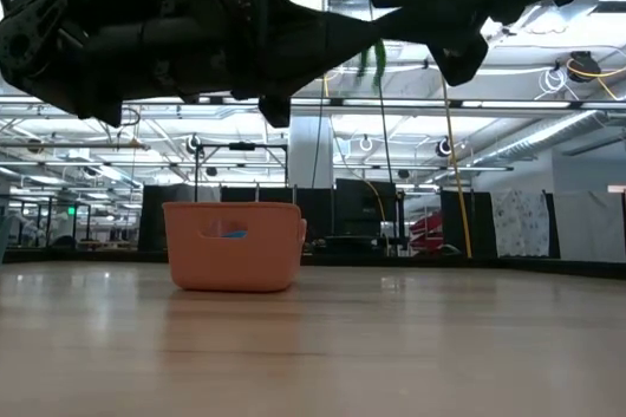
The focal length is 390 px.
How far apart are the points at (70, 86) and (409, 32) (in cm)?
26.2
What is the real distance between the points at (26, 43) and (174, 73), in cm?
11.2
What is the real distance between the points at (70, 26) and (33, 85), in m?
0.067
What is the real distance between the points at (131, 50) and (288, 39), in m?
0.109
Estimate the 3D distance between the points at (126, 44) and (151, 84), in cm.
3.0
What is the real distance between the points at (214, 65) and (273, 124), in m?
0.101
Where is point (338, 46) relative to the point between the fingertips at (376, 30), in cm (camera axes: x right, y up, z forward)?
-2.5, -1.3, -0.5
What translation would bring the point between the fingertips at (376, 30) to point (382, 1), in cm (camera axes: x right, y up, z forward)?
0.8, 2.6, 1.4
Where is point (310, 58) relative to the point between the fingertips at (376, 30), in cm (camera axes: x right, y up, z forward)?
-4.3, -1.9, -0.2
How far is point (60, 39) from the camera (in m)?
0.284
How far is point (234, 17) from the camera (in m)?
0.234
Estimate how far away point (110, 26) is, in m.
0.279
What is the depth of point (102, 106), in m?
0.293
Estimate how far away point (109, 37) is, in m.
0.274
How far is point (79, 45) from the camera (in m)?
0.312
